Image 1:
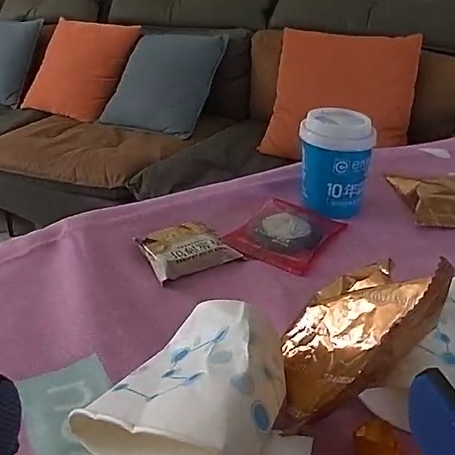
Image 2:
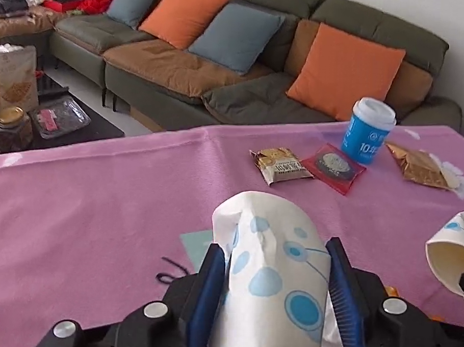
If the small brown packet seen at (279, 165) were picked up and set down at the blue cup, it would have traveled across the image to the right.
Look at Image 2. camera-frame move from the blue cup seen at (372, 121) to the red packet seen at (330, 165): 0.052 m left, 0.053 m down and 0.003 m forward
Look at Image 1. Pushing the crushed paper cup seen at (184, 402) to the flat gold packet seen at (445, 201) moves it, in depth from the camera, farther
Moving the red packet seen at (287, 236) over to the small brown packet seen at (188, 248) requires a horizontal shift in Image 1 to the left.
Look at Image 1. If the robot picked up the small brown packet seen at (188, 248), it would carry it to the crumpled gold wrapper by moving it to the right in the frame.
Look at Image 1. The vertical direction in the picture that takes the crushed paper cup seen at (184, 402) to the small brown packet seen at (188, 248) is up.
